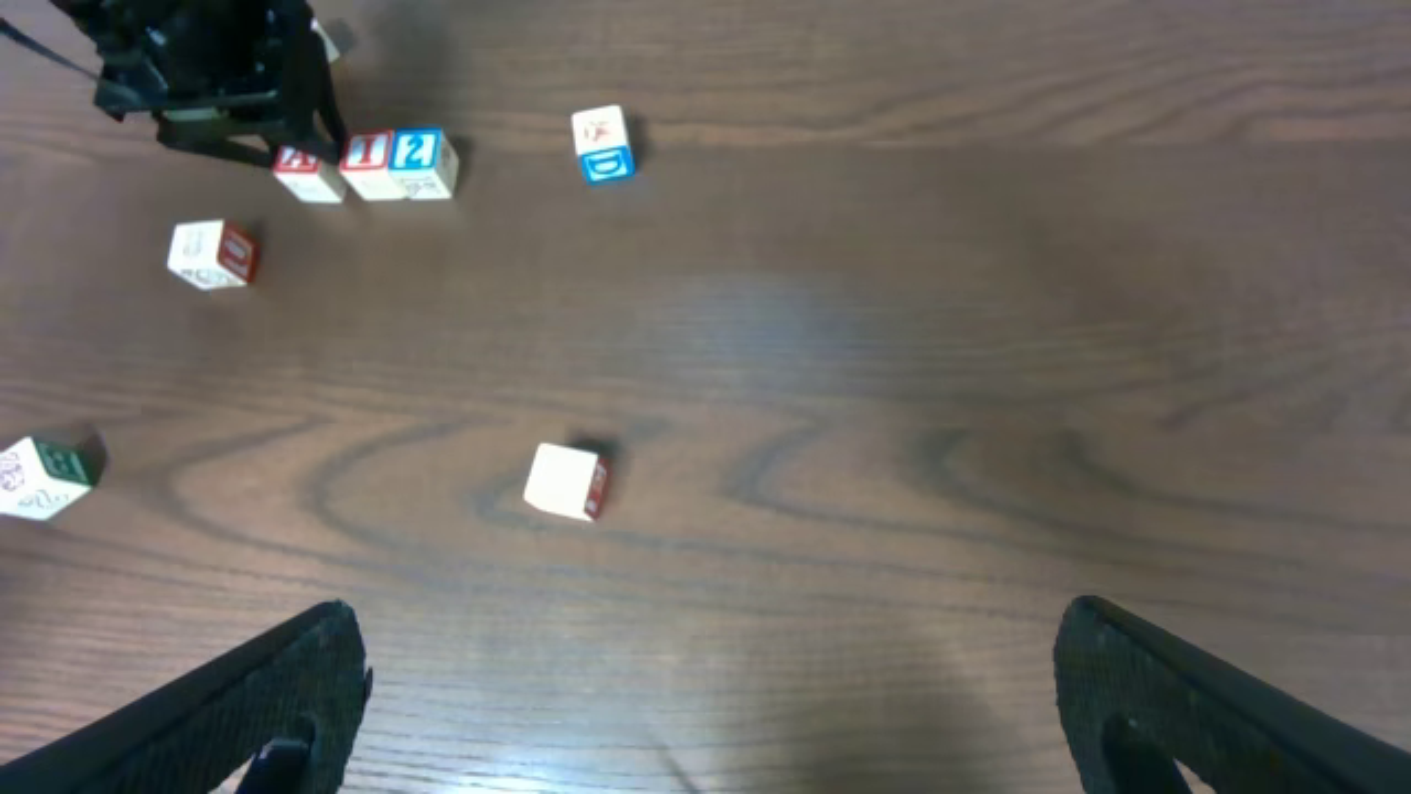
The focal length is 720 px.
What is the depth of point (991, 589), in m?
0.35
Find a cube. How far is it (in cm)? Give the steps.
Location: (600, 124)
Endpoints: (596, 108), (609, 180)
Apparent size = √((609 − 596)² + (180 − 108)²) = 73 px
Real size ≈ 4.1 cm
Distance = focal length × real size / apparent size = 720 × 4.1 / 73 = 40.4 cm
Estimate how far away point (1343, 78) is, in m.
0.43
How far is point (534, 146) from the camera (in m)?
0.46
